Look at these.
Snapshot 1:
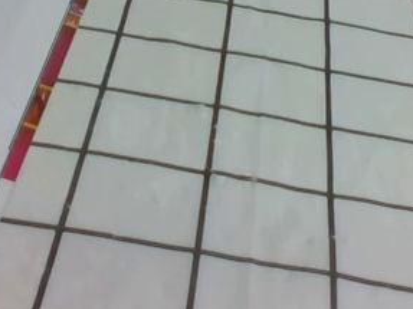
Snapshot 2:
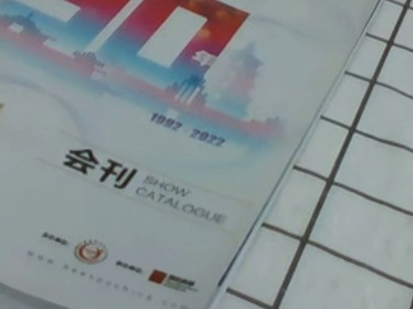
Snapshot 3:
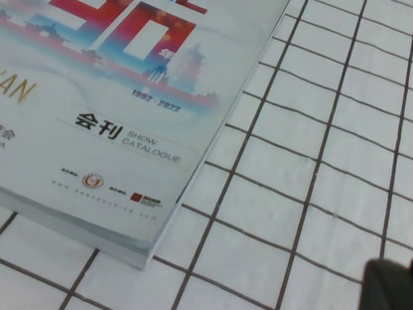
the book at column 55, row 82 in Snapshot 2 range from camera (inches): 15.0
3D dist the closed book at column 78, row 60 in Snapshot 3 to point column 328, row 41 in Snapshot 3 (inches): 8.1
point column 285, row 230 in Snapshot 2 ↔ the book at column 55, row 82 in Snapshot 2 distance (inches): 4.4
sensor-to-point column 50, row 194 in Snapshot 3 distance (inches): 12.1
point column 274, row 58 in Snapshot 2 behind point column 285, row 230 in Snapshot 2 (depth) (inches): 2.6
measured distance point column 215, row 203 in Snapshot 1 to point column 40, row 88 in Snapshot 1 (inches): 3.4
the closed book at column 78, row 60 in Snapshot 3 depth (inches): 15.1
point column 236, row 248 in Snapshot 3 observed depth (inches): 12.9
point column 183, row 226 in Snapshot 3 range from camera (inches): 12.9
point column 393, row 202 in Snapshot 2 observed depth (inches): 15.2
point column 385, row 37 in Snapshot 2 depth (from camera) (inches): 18.5
